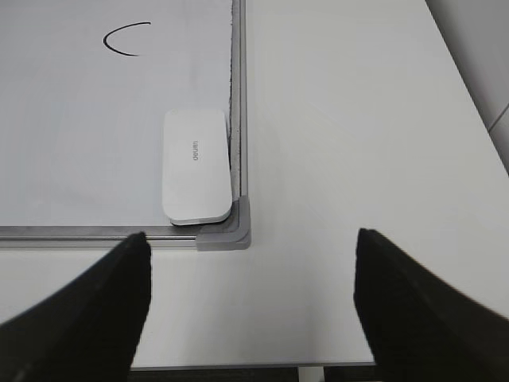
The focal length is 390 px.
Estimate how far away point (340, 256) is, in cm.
34.4
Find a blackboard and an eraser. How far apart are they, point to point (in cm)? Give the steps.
Blackboard: at (238, 79), depth ≈ 46.1 cm
Eraser: at (196, 165), depth ≈ 37.7 cm
Difference across the image ≈ 11.1 cm
Depth difference = 46.1 - 37.7 = 8.4 cm
Total distance = sqrt(difference across the image^2 + depth difference^2) = sqrt(11.1^2 + 8.4^2) = 13.9 cm
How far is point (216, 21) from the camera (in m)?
0.53
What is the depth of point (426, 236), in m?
0.36
